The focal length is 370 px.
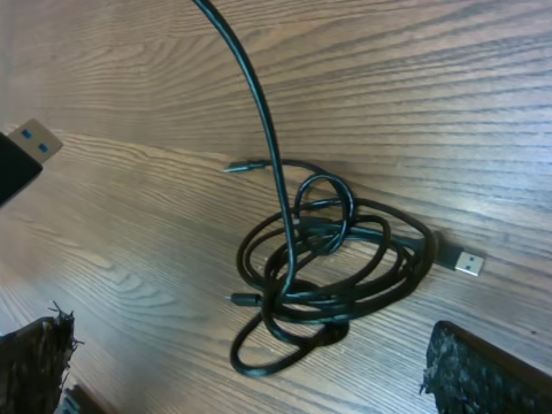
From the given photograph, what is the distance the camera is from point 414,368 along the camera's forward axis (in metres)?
0.260

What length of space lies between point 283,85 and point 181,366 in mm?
309

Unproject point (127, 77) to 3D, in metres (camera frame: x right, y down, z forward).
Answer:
(-0.193, -0.167, 0.468)

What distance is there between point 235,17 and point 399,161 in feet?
0.715

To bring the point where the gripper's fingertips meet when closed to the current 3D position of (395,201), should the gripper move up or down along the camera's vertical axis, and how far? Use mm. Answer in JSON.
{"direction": "up", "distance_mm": 38}

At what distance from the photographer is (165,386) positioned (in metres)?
0.416

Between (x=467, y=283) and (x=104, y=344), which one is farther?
(x=104, y=344)

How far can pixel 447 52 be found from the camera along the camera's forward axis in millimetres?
250

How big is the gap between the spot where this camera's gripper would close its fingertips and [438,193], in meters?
0.199

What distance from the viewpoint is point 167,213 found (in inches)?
16.37

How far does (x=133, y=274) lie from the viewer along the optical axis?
45.3 cm

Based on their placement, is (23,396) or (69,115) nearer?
(23,396)

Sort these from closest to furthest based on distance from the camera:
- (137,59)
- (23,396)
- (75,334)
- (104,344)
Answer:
(23,396), (137,59), (104,344), (75,334)

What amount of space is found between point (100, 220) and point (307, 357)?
0.345m

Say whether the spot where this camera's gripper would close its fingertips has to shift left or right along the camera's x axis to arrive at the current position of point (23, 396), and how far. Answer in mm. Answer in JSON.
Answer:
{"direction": "left", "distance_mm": 48}

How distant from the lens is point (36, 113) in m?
0.633

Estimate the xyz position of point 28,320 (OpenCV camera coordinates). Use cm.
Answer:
(-45.0, 20.6, 64.6)

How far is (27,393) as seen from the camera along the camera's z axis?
77 mm

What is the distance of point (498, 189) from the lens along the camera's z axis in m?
0.233

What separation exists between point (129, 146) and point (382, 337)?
0.366 meters

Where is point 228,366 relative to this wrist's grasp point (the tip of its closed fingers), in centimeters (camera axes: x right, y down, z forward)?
(-4.0, 12.0, 26.4)

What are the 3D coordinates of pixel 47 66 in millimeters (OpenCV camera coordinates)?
(-392, -242, 610)

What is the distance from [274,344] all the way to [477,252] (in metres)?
0.181

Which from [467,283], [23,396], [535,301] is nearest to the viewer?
[23,396]

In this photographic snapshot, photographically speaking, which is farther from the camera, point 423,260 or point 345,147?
point 345,147

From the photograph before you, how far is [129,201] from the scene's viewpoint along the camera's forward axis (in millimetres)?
461

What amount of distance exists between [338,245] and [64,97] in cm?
52.1
